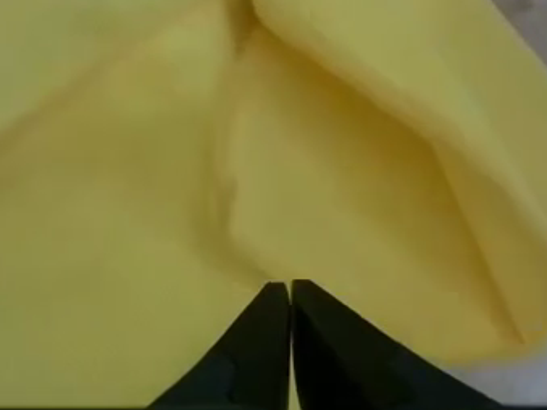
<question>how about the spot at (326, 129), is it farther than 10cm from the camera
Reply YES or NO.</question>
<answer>YES.</answer>
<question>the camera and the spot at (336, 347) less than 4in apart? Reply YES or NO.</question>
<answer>YES.</answer>
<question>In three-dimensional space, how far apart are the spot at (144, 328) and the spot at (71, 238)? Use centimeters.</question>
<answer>Estimated: 2.9cm.</answer>
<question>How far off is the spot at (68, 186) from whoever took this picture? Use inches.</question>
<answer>That's 4.9in.</answer>
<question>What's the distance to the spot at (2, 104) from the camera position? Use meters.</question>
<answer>That's 0.118m.</answer>
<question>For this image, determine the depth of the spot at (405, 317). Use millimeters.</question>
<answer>The spot at (405, 317) sits about 169mm away.</answer>
